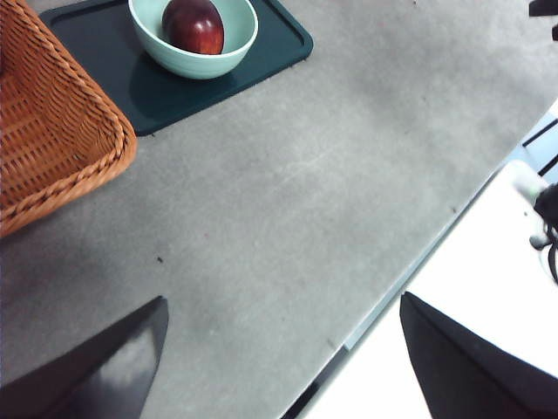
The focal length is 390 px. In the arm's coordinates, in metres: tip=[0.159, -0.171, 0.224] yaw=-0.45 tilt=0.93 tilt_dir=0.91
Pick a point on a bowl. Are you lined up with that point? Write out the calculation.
Bowl: pixel (239, 17)
Where the gripper would land if lowered straight down: (213, 391)
Error right in the image ≈ -0.011 m, ignoring height (the point only appears right of the landing spot because of the viewpoint)
Error up in the image ≈ 0.348 m
Image right, in the arm's axes = (cos(yaw), sin(yaw)) = (cos(-0.45), sin(-0.45)) = (0.900, -0.435)
Image up, in the arm's axes = (-sin(yaw), cos(yaw)) = (0.435, 0.900)
Move = error right × image right + error up × image up = -0.011 × (0.900, -0.435) + 0.348 × (0.435, 0.900) = (0.141, 0.318) m
Goal = tip + move = (0.159, -0.171) + (0.141, 0.318) = (0.300, 0.147) m
Distance to move = √(0.141² + 0.318²) = 0.348 m
Lined up (within 0.02 m)? 0.348 ≥ 0.02, so no
